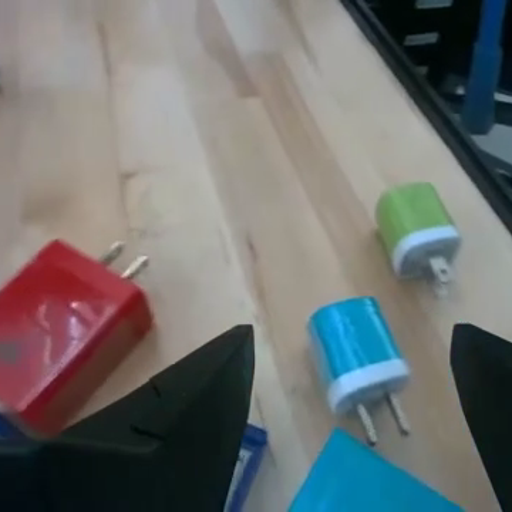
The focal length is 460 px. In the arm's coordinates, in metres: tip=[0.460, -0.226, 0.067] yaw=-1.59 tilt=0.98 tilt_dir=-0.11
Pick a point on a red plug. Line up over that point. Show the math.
Red plug: at (37, 347)
Spot straight below the gripper: (314, 433)
Error right in the image ≈ -0.096 m
Error up in the image ≈ 0.017 m
Image right, in the arm's axes = (cos(yaw), sin(yaw)) = (cos(-1.59), sin(-1.59)) = (-0.019, -1.000)
Image up, in the arm's axes = (-sin(yaw), cos(yaw)) = (1.000, -0.019)
Move = error right · image right + error up · image up = -0.096 · (-0.019, -1.000) + 0.017 · (1.000, -0.019) = (0.019, 0.096) m
Target = tip + move = (0.460, -0.226) + (0.019, 0.096) = (0.479, -0.130) m
Length of the move = √(0.019² + 0.096²) = 0.098 m
Lined up before the move (within 0.02 m)? 0.098 ≥ 0.02, so no
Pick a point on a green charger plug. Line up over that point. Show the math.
Green charger plug: at (420, 235)
Spot straight below the gripper: (314, 433)
Error right in the image ≈ 0.042 m
Error up in the image ≈ 0.077 m
Image right, in the arm's axes = (cos(yaw), sin(yaw)) = (cos(-1.59), sin(-1.59)) = (-0.019, -1.000)
Image up, in the arm's axes = (-sin(yaw), cos(yaw)) = (1.000, -0.019)
Move = error right · image right + error up · image up = 0.042 · (-0.019, -1.000) + 0.077 · (1.000, -0.019) = (0.076, -0.043) m
Target = tip + move = (0.460, -0.226) + (0.076, -0.043) = (0.536, -0.269) m
Length of the move = √(0.076² + (-0.043)²) = 0.087 m
Lined up before the move (within 0.02 m)? 0.087 ≥ 0.02, so no
